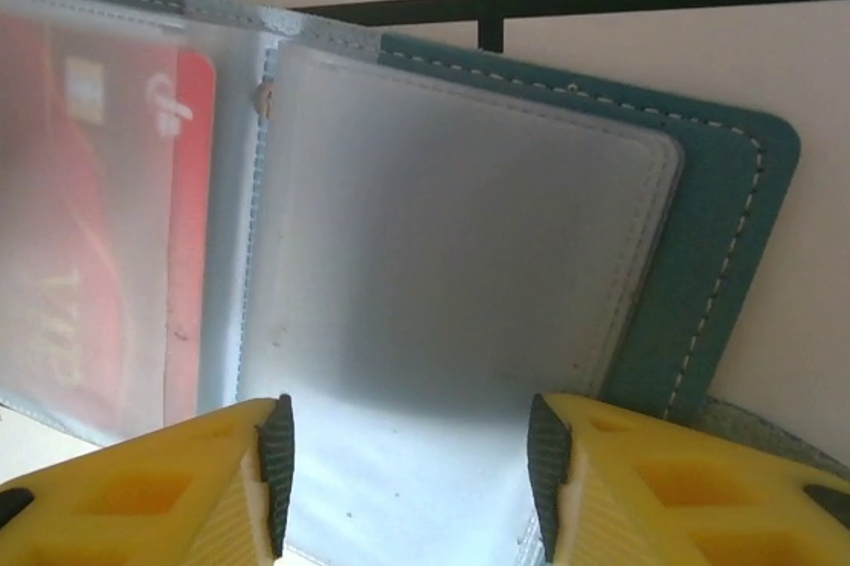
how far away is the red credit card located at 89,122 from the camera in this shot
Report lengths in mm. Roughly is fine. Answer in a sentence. From the lens, the red credit card located at 89,122 is about 112 mm away.
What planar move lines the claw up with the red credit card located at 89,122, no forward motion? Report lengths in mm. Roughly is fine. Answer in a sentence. The gripper is lined up with the red credit card located at 89,122 once it moves 60 mm to the left and 36 mm up.
